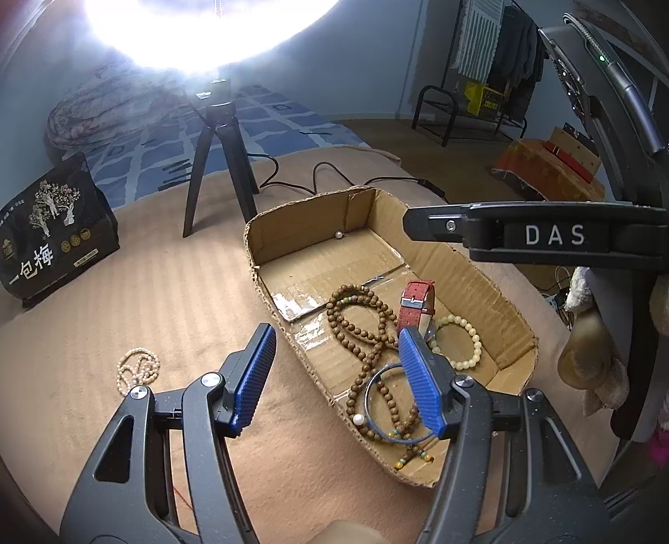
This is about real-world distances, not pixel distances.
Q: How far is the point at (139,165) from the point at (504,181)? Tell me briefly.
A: Roughly 1756mm in a straight line.
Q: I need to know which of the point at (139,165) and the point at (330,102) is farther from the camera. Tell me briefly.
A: The point at (330,102), it's more distant.
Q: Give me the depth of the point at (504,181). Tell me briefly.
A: About 1288mm.
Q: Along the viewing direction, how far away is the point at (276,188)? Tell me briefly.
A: The point at (276,188) sits about 384mm away.
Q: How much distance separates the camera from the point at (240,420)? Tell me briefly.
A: Its depth is about 65mm.
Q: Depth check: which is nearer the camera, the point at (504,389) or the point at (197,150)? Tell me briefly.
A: The point at (504,389) is closer.
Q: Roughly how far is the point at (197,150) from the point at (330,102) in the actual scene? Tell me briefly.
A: They're about 1589mm apart.
